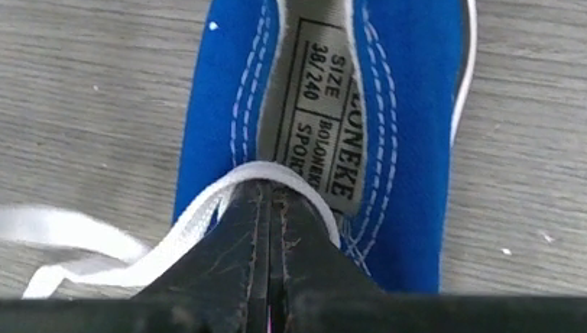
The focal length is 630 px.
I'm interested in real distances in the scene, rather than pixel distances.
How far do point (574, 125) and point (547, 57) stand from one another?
2.0 centimetres

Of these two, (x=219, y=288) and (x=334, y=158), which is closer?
(x=219, y=288)

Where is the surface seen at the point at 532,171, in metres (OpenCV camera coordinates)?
(0.066, 0.001, 0.174)

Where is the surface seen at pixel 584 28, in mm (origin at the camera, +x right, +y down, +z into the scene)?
(76, -36, 162)

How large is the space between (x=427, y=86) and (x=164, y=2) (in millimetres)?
101

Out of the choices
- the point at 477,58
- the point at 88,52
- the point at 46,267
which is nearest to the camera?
the point at 477,58

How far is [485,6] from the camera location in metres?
0.167

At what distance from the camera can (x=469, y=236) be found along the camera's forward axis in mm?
182

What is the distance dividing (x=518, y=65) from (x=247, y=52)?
0.080m

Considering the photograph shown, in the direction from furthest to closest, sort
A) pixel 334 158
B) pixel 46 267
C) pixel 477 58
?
pixel 46 267 > pixel 477 58 > pixel 334 158

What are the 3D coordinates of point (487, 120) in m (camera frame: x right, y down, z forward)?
(0.054, -0.013, 0.174)

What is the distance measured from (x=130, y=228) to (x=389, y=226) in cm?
11.3

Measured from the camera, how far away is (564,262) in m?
0.177

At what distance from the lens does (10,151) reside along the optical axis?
219mm

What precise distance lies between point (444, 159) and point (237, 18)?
53 millimetres

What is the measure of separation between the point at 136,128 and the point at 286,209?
9.4cm

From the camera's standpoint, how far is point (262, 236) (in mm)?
110

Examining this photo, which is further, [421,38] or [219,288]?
[421,38]

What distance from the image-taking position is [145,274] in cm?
20.3

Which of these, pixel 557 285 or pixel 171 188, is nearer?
pixel 557 285

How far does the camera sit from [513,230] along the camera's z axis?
179 millimetres

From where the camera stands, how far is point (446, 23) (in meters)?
0.128

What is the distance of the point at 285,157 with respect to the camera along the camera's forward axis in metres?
0.150
